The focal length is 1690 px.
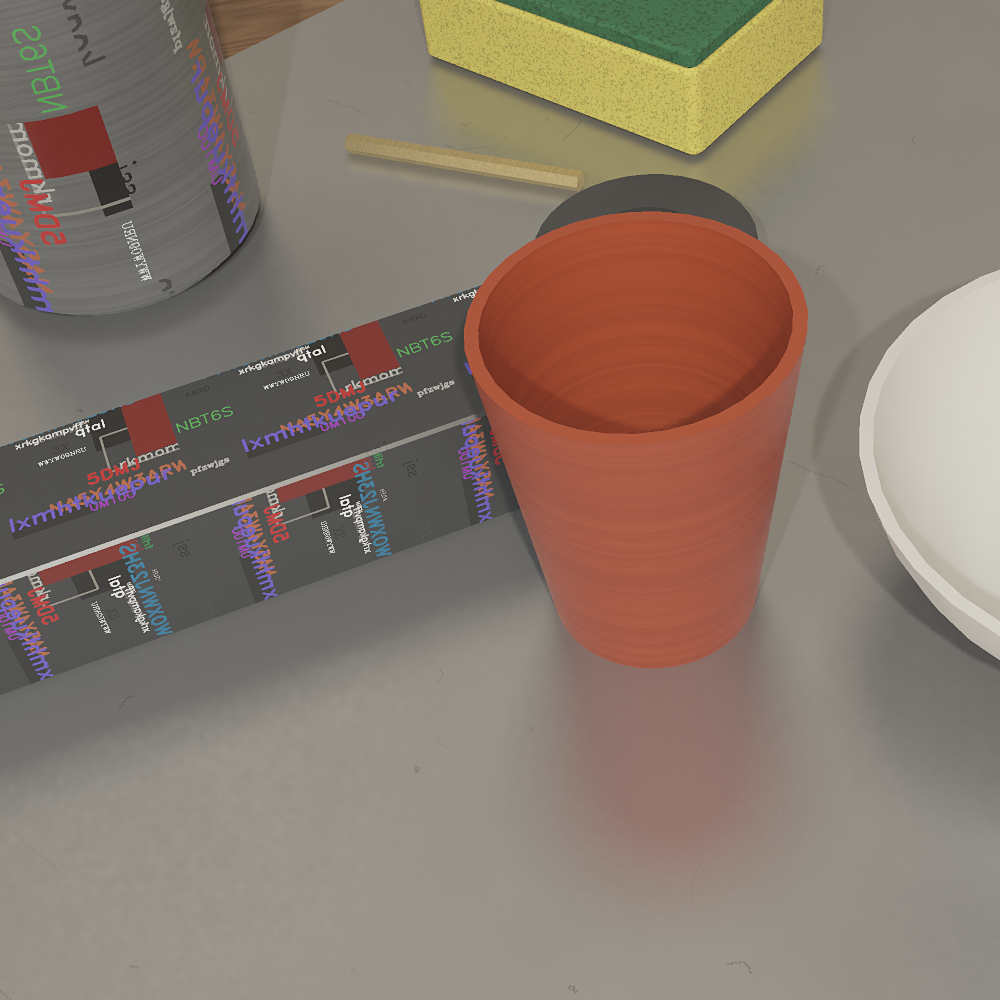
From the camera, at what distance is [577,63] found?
0.53 meters

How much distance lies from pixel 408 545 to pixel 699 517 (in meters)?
0.10

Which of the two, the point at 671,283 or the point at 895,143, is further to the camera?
the point at 895,143

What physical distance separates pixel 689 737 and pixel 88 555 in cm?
14.4

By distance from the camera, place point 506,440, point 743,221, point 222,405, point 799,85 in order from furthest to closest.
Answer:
1. point 799,85
2. point 743,221
3. point 222,405
4. point 506,440

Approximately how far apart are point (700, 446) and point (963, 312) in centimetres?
11.0

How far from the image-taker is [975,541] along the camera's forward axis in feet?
1.31

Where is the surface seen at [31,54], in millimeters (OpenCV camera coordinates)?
(-119, -114, 432)

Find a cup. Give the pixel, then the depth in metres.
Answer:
(635,364), 0.394 metres

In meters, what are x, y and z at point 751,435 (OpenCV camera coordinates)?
(0.050, -0.013, 0.335)

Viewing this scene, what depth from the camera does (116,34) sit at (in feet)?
1.44

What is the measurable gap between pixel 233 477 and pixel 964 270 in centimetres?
21.4

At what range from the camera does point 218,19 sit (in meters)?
0.61

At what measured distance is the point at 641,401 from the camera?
0.40m

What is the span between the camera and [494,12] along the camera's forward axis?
537 mm

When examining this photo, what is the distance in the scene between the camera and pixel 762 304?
0.36 meters

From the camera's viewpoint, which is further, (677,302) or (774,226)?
(774,226)

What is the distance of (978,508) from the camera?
40.6 centimetres
